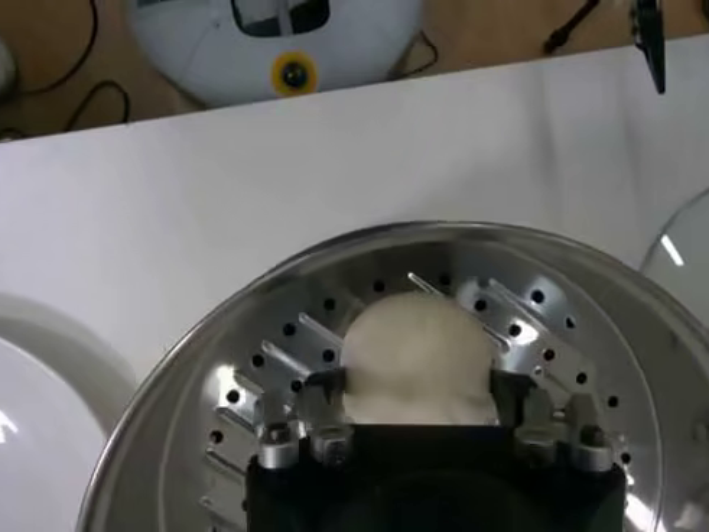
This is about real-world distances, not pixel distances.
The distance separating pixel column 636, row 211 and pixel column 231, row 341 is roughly 370 mm.
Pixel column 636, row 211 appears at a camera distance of 411 mm.
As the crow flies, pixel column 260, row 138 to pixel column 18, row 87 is 990 mm.
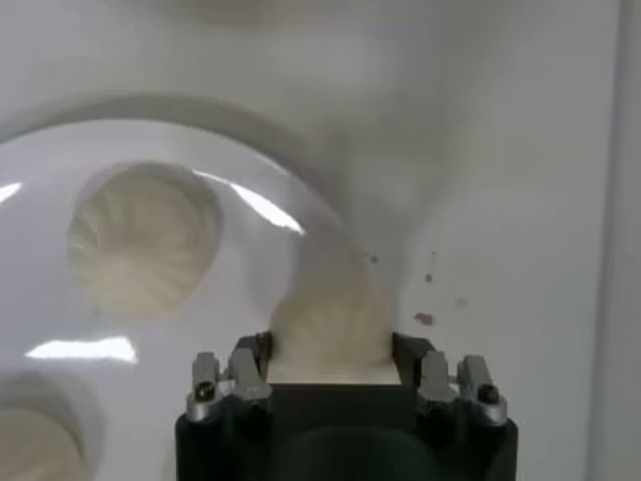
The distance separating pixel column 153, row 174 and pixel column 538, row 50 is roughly 318 mm.
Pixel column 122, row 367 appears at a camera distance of 275 mm.
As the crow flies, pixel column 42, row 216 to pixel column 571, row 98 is 405 mm.
